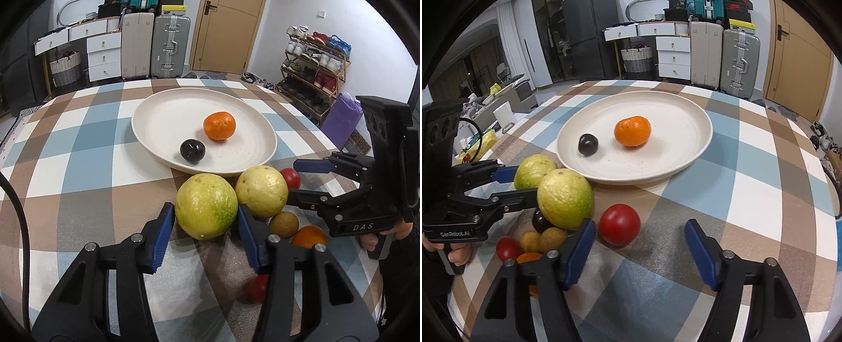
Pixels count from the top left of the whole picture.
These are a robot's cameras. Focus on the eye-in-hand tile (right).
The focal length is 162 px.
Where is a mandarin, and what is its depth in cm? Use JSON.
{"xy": [632, 130], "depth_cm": 16.3}
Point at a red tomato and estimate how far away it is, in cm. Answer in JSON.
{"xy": [619, 225], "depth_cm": 10.4}
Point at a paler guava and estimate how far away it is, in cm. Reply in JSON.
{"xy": [565, 197], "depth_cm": 10.5}
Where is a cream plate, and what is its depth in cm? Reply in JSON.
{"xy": [684, 147], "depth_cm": 18.0}
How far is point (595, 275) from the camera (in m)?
0.108
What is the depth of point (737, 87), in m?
1.110
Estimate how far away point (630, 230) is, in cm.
10.6
